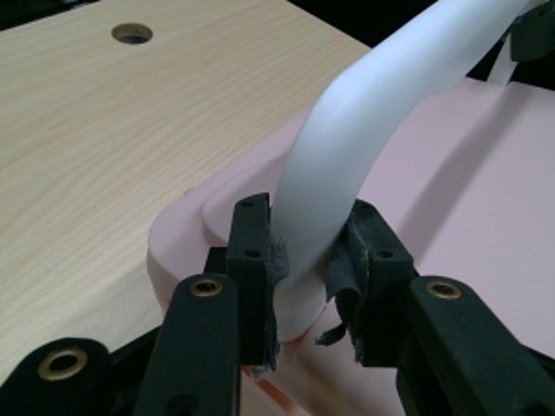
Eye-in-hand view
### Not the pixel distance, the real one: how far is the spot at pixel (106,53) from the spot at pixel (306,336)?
It's about 455 millimetres.

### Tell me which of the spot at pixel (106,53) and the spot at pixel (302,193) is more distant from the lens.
The spot at pixel (106,53) lies farther out.

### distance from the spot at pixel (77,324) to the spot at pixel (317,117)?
I get 254 millimetres.

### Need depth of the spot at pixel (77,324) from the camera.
Somewhere near 267 millimetres.

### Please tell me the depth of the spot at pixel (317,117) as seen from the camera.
Depth: 86 millimetres.

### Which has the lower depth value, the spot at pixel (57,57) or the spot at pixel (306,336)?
Closer: the spot at pixel (306,336)

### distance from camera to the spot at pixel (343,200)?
Close to 88 millimetres.

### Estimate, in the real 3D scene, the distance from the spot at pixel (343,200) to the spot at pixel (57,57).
Somewhere around 460 millimetres.

